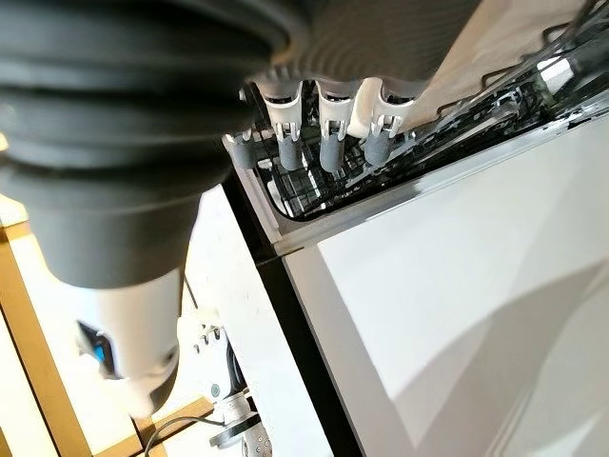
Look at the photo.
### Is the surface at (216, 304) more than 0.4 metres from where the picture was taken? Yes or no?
No

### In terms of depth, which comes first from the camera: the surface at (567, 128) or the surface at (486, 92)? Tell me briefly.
The surface at (486, 92) is closer.

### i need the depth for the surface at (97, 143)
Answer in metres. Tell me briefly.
About 0.048 metres from the camera.

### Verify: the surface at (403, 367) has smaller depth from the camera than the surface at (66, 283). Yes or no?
No

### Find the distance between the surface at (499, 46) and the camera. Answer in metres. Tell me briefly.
Estimated at 0.125 metres.

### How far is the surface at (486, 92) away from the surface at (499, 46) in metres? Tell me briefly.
Straight line: 0.059 metres.

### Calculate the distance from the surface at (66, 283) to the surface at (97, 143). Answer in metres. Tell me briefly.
It's about 0.035 metres.

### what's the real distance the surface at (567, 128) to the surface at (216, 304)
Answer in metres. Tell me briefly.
Looks like 0.477 metres.

